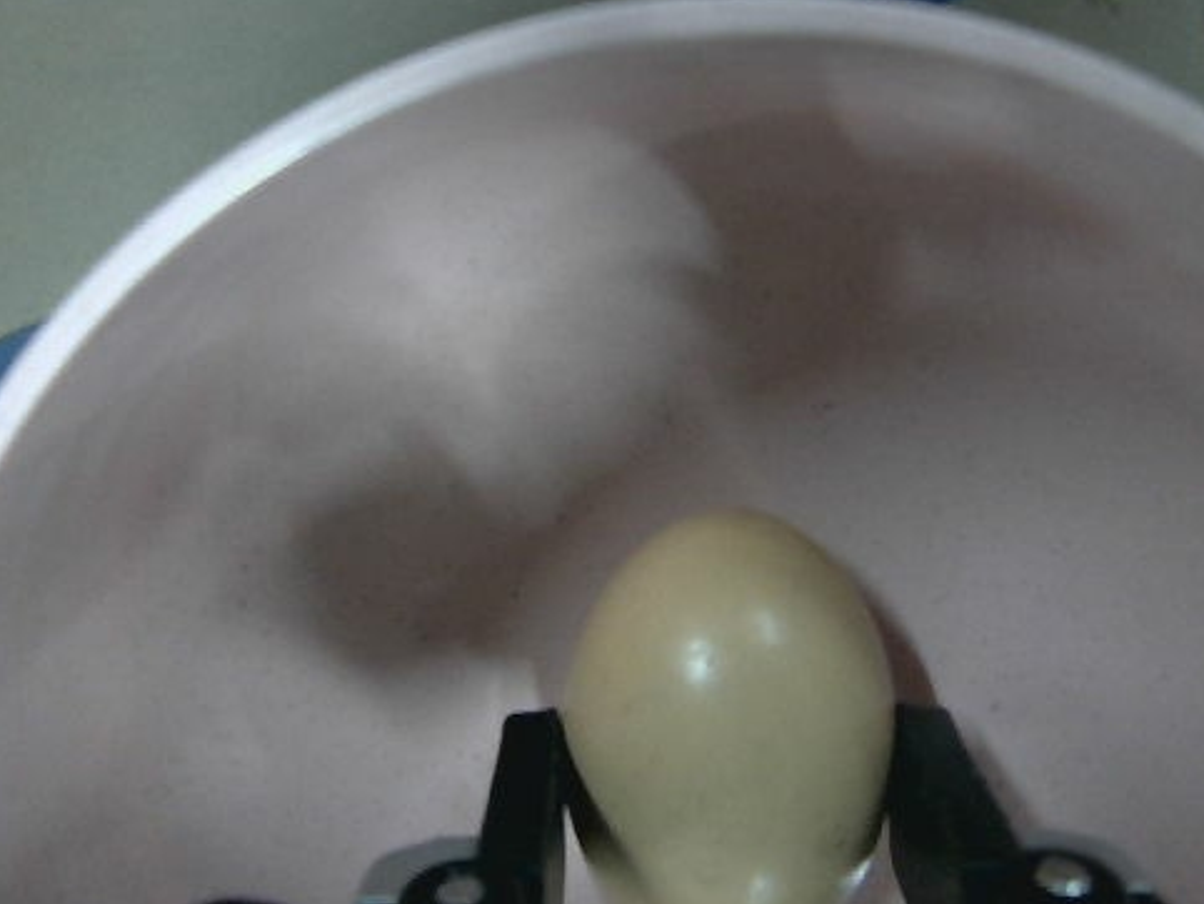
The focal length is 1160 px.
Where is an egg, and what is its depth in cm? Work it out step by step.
Location: (730, 687)
Edge pixels: (568, 736), (890, 736)
Apparent size = 890 - 568 = 322 px
True size ≈ 4.0 cm
Depth = focal length * true size / apparent size = 1160 * 4.0 / 322 = 14.4 cm
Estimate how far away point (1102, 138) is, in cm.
9.5
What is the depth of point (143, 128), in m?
0.15
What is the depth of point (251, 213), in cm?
9.4
